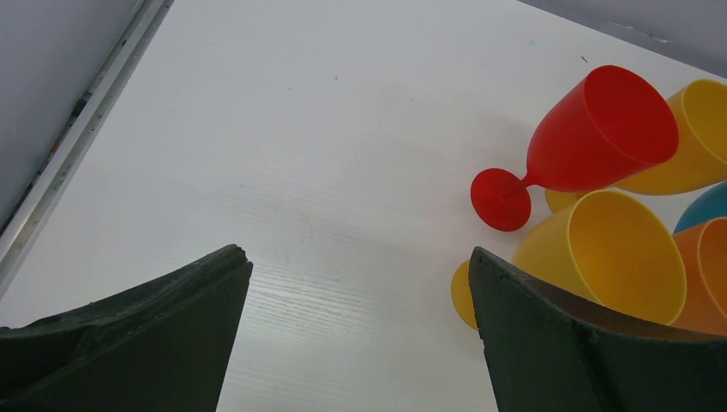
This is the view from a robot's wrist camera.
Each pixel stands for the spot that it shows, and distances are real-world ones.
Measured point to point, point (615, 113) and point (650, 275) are 13 cm apart.
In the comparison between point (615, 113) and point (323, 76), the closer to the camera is point (615, 113).
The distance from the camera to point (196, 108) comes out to 37 cm.
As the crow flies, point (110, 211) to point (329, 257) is 19 cm.
